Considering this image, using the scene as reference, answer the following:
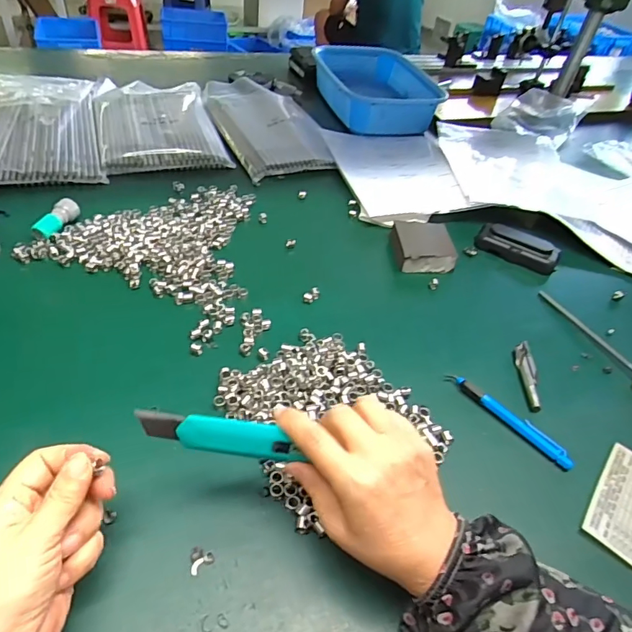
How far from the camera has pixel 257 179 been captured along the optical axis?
0.70 metres

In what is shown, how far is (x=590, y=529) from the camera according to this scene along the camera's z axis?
359 millimetres

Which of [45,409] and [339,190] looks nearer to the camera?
[45,409]

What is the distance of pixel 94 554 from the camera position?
278 millimetres

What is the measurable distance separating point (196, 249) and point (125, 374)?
0.592 ft

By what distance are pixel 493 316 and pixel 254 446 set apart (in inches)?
13.20

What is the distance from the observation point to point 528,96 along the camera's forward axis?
1056mm

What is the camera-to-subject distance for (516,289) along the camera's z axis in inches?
23.29

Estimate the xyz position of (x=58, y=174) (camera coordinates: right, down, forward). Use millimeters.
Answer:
(-347, -190, 629)

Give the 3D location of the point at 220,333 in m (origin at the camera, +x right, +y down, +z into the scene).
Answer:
(-0.095, 0.017, 0.468)

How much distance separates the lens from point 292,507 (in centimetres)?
34.4

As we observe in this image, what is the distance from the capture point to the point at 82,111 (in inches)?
30.33

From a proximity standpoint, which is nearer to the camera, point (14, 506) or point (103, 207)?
point (14, 506)

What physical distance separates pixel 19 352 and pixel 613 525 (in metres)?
0.53

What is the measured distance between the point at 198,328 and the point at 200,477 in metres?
0.15

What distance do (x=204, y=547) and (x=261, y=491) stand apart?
0.06 meters

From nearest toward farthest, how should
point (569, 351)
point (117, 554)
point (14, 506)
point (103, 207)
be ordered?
point (14, 506) → point (117, 554) → point (569, 351) → point (103, 207)

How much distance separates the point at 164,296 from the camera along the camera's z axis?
499 millimetres

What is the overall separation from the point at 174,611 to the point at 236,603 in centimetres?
3.9

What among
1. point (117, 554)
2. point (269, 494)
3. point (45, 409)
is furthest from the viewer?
point (45, 409)

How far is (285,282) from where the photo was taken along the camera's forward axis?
1.824 ft

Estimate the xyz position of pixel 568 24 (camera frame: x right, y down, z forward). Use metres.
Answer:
(0.557, -0.641, 1.029)

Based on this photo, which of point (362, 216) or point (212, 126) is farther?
point (212, 126)
